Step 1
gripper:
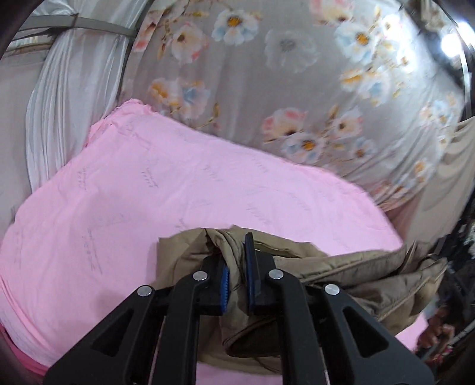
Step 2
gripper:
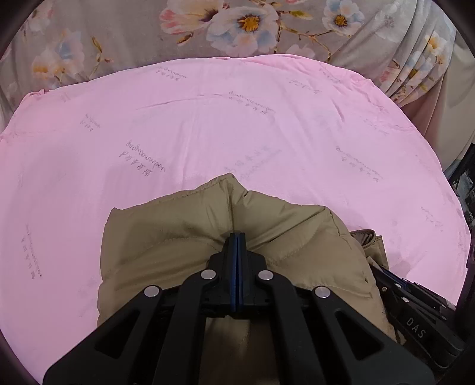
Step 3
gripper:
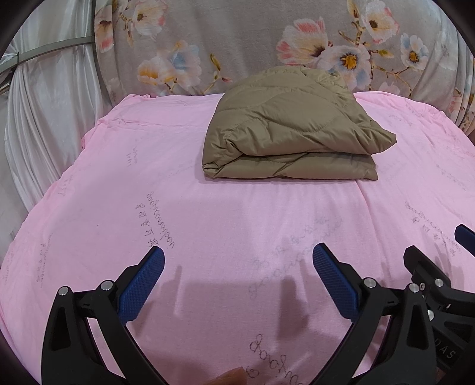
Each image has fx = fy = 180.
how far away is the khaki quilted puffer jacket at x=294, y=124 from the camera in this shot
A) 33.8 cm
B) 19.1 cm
B
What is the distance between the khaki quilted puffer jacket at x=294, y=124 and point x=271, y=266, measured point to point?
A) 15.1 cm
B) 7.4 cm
A
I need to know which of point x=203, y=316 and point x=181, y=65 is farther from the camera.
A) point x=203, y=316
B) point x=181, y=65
B
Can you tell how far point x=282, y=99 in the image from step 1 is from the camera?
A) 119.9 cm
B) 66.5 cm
B
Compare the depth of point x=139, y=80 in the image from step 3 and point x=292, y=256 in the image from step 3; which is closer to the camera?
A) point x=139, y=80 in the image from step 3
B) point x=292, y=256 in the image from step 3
B
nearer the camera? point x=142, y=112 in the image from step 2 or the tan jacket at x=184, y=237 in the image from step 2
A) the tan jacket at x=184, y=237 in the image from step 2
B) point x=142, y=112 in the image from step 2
A
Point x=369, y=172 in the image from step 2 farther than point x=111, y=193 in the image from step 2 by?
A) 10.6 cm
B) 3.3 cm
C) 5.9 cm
C
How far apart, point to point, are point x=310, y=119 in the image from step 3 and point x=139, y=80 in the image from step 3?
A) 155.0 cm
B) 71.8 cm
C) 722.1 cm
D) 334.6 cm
B
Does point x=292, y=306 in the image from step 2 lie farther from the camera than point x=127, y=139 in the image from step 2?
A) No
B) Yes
A
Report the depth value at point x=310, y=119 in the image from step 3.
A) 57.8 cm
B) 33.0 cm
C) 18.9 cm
C
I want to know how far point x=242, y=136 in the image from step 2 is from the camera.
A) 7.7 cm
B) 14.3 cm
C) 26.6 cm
C
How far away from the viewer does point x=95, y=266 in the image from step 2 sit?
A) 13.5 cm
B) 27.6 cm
A
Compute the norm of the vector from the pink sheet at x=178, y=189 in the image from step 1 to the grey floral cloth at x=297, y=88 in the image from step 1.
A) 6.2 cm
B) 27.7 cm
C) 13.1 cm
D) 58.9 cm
D
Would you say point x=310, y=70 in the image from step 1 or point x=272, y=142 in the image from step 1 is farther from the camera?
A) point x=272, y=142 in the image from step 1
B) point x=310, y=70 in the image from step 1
A
